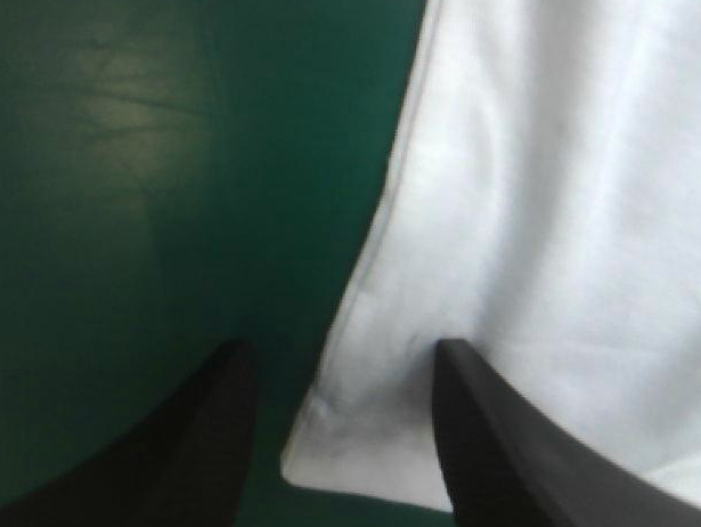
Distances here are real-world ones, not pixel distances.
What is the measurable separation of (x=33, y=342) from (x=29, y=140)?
0.149 feet

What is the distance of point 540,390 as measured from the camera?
0.12 m

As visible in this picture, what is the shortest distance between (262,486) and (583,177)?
0.325ft

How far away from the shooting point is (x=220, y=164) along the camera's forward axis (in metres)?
0.10

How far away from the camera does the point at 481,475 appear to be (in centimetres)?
9.0

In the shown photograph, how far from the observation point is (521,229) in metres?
0.10

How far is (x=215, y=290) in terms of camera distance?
0.11m

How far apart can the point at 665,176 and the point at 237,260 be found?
7.8 centimetres

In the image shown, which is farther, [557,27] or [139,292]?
[139,292]

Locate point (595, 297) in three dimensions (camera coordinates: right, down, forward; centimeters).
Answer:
(4.6, 0.6, 10.8)

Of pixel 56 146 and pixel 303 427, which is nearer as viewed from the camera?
pixel 56 146

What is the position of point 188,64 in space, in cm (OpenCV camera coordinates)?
(-2.7, -3.3, 9.2)

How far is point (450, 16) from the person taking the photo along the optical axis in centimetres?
8.6

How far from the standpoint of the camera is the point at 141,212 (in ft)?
0.35

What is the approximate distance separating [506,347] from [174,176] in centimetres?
7.2

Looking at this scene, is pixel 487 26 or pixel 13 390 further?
pixel 13 390

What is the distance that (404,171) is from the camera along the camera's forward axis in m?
0.10

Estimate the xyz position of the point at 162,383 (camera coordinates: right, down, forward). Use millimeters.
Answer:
(-41, 26, 125)

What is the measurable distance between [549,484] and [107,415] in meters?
0.10

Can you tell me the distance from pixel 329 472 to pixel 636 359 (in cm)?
7.0

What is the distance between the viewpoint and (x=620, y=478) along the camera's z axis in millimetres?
72
